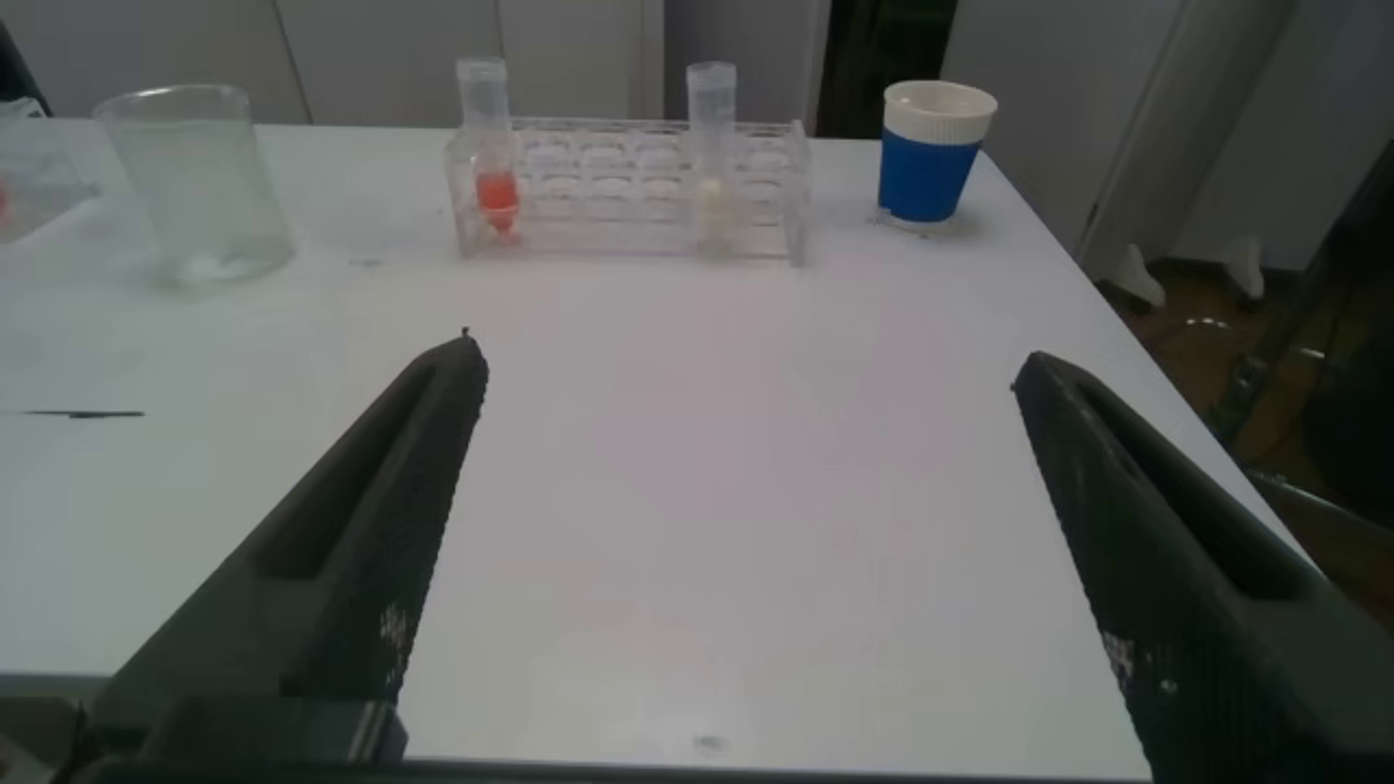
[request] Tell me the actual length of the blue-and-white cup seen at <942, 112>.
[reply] approximately 10.1cm
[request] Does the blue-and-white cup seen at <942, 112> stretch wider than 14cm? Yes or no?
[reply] no
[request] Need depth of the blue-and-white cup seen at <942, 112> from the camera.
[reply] approximately 51.3cm
